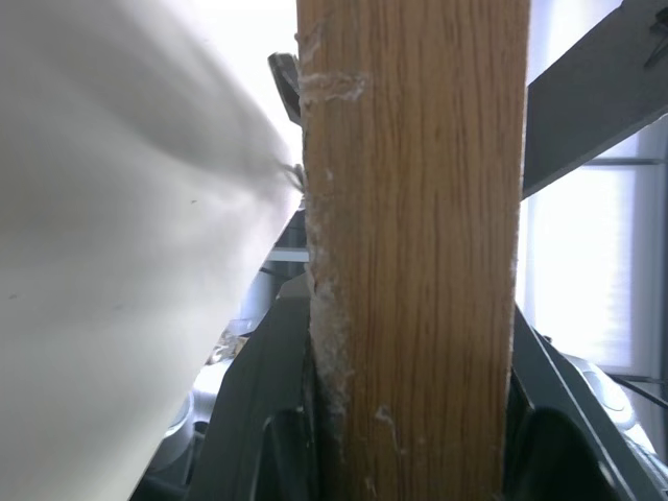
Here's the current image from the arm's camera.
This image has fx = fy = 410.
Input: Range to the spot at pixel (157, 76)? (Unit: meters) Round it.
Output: 0.14
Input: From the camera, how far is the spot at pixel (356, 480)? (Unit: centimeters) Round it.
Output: 6
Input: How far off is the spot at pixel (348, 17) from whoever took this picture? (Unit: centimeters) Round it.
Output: 6
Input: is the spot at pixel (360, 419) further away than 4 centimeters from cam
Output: Yep
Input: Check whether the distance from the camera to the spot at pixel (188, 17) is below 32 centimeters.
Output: Yep
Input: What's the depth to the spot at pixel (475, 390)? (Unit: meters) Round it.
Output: 0.06
